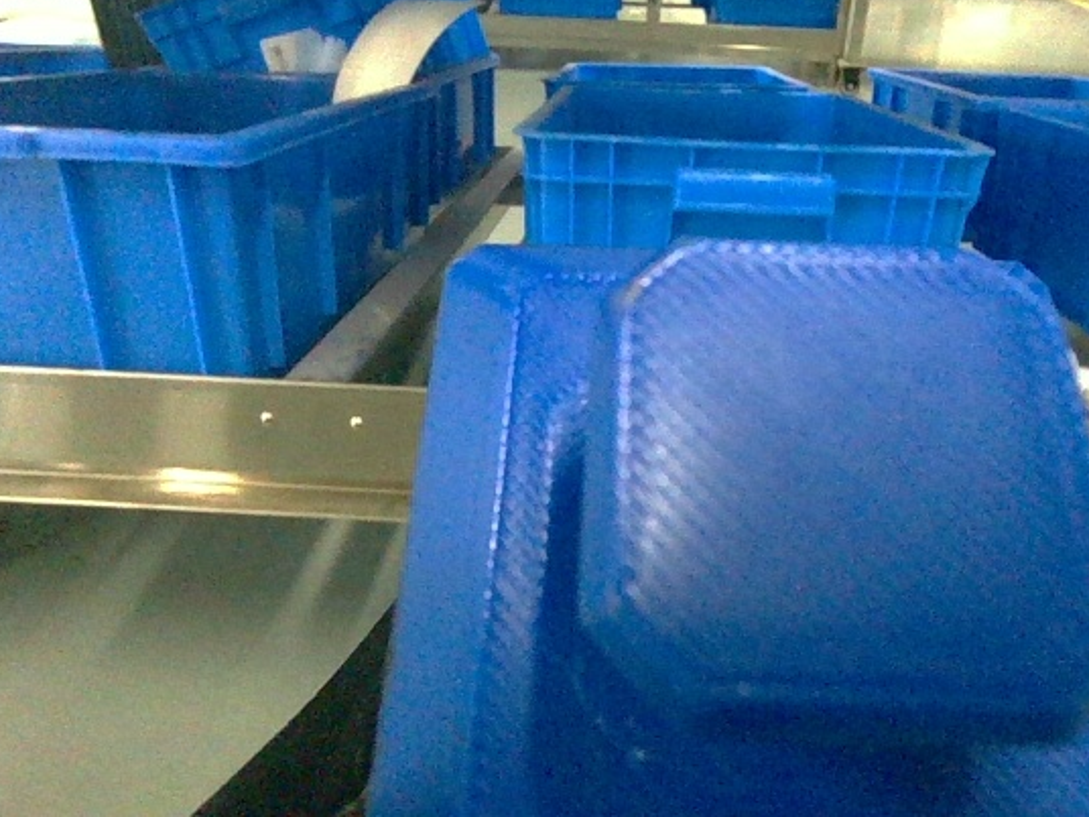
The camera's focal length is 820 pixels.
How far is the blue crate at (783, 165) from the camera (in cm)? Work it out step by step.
Real size ≈ 30.5 cm
Edge pixels: (527, 165), (986, 165)
Apparent size = 986 - 527 = 459 px
Depth = focal length · real size / apparent size = 820 · 30.5 / 459 = 54.5 cm
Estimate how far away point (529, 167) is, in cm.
54.1
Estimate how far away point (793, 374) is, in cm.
6.7
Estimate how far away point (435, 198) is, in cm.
95.8
